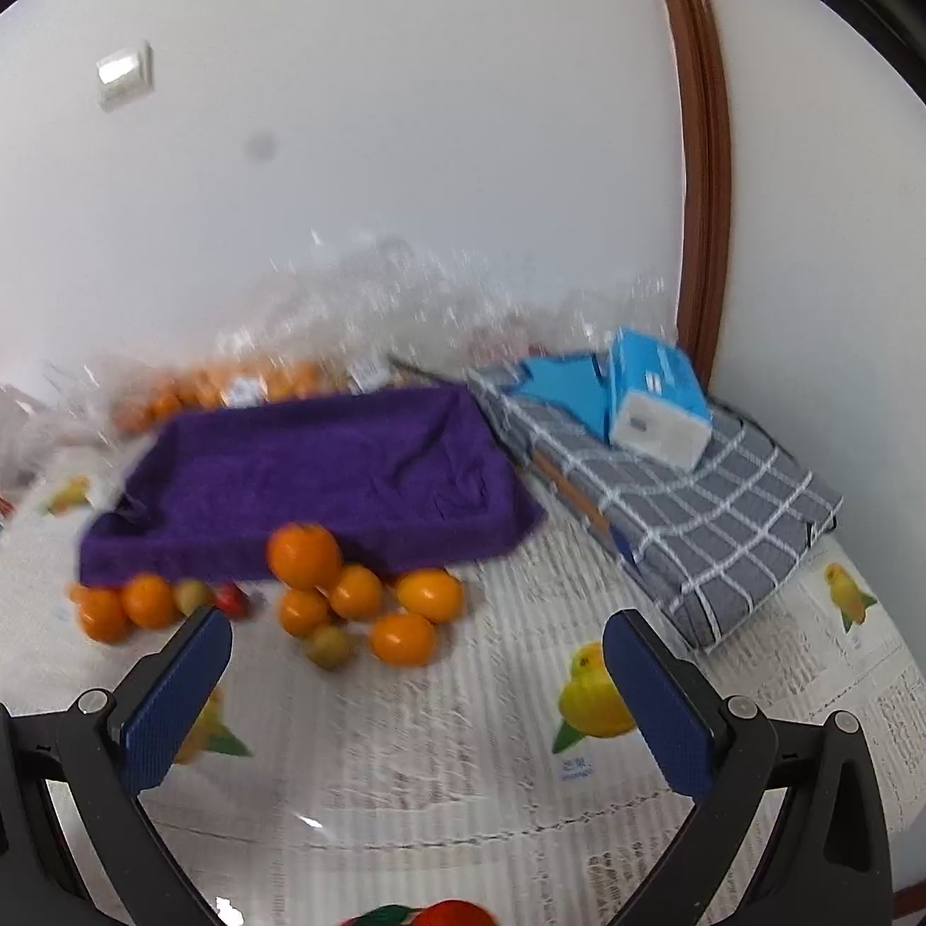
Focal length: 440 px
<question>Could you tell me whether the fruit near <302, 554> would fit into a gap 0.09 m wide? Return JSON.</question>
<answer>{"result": true}</answer>
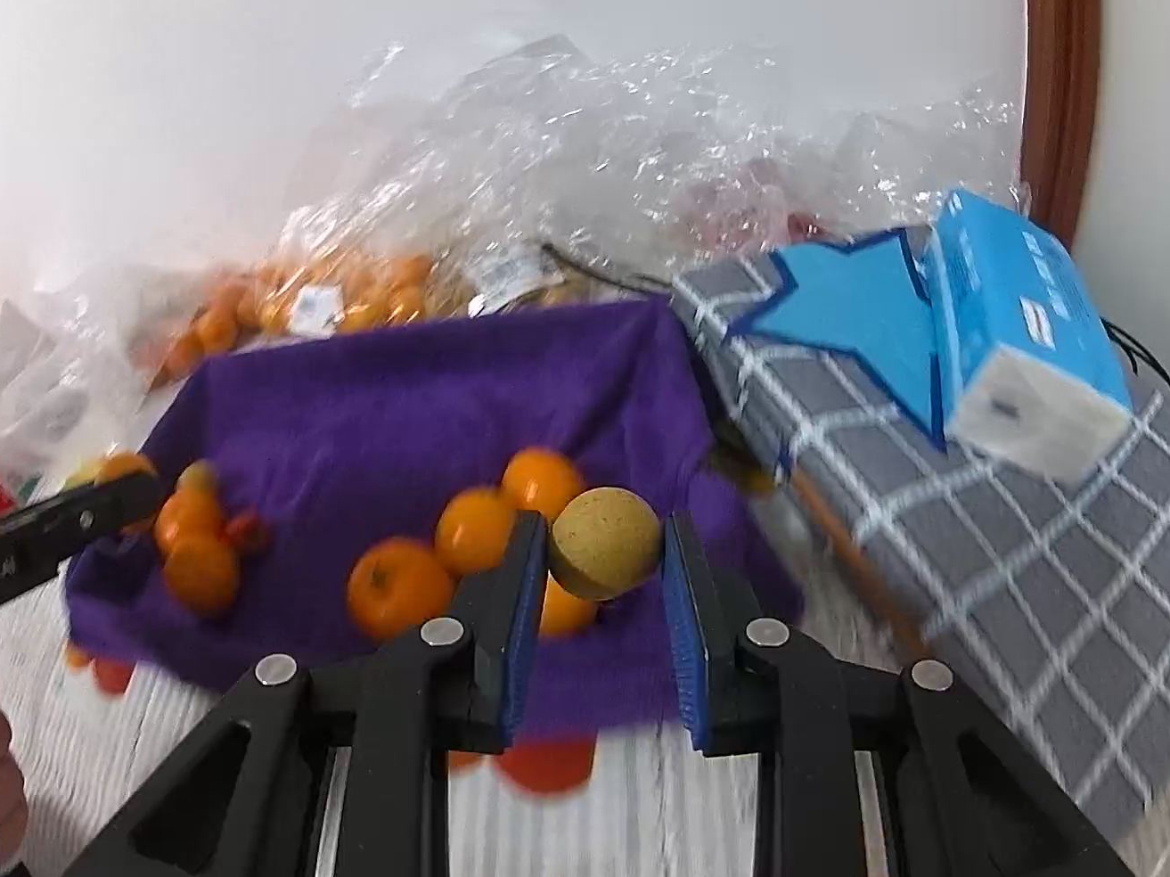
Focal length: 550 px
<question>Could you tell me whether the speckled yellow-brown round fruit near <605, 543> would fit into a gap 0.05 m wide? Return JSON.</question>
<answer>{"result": true}</answer>
